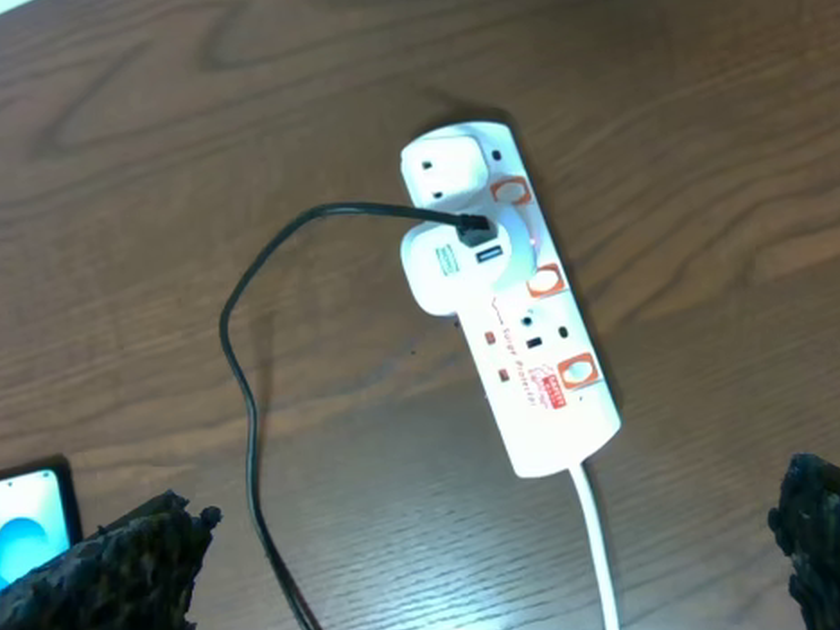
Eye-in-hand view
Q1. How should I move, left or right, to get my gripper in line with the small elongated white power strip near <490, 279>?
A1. right

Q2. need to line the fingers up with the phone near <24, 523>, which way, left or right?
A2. left

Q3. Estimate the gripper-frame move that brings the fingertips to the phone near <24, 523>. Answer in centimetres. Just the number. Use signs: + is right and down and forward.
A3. -29.1, 21.3, 21.5

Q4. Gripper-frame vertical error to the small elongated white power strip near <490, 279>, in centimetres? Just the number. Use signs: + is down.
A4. 3.7

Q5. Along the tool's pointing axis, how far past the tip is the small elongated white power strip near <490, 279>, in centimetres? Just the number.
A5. 20.6

